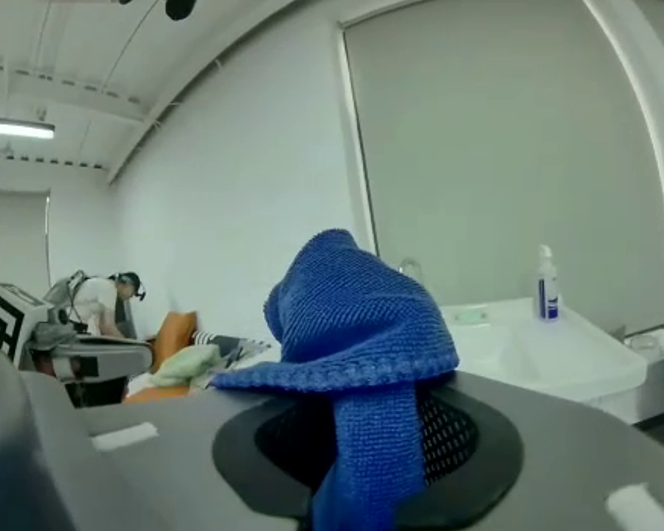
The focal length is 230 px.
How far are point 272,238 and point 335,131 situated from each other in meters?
0.63

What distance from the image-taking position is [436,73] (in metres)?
0.82

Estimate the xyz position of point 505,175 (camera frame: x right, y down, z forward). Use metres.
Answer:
(0.726, -0.379, 0.755)

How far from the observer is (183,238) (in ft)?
5.62

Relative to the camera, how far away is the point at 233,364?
3.932ft

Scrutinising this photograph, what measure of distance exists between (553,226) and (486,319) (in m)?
0.53

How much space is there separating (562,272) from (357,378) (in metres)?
1.14

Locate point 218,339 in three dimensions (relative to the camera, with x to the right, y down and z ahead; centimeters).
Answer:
(-74.6, 48.0, 144.4)

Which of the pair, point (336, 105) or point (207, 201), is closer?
point (336, 105)

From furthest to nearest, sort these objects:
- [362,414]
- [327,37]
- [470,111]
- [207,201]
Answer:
[207,201] > [327,37] > [470,111] > [362,414]

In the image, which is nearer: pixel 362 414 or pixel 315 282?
pixel 362 414

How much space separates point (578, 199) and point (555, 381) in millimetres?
851

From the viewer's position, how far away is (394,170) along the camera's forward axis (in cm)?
100.8

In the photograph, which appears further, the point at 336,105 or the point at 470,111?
the point at 336,105

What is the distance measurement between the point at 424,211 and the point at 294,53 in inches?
47.62

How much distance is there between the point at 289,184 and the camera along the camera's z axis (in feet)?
3.73

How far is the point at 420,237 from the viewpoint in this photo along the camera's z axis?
0.99 metres

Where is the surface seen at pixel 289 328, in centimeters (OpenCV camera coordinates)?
(-1.6, 2.3, 8.4)

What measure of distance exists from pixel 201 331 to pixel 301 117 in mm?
1627

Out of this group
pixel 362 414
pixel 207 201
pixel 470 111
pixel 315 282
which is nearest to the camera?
pixel 362 414

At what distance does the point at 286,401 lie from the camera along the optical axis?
0.07m

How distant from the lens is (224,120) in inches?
53.91

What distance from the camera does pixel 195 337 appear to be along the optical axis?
5.305 feet
